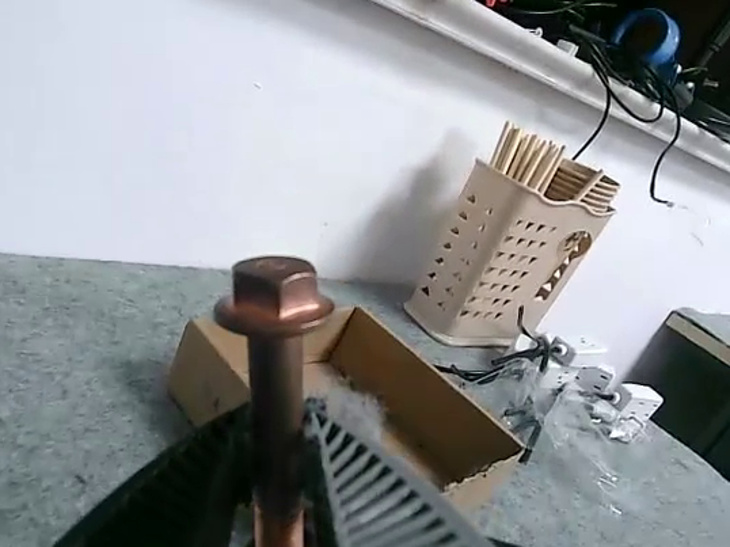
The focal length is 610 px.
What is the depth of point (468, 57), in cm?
55.4
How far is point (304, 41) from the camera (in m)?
0.460
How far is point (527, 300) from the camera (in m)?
0.625
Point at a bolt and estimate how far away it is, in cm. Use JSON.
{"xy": [273, 380], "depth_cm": 10.5}
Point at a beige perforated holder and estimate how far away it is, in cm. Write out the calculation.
Location: (520, 238)
Opposite edges: (460, 345), (540, 196)
Size in pixels = sqrt((540 - 460)**2 + (345 - 196)**2) = 169 px
Actual size ~ 15.8 cm
Distance = focal length * actual size / size in pixels = 610 * 15.8 / 169 = 57.0 cm
